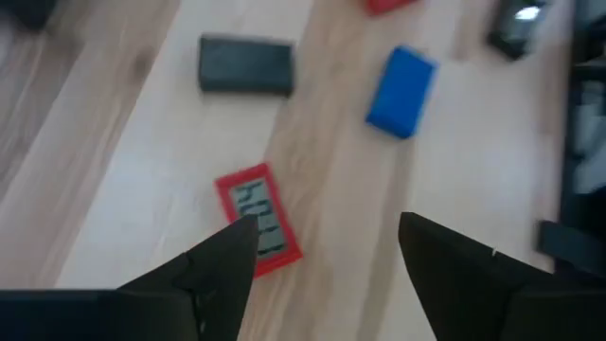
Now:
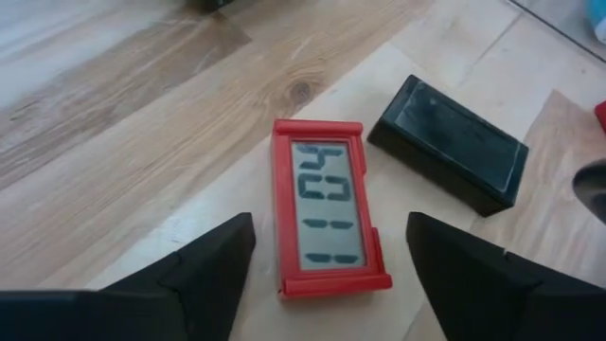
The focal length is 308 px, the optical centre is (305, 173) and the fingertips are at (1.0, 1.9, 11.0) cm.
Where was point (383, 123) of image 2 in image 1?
[203, 79]
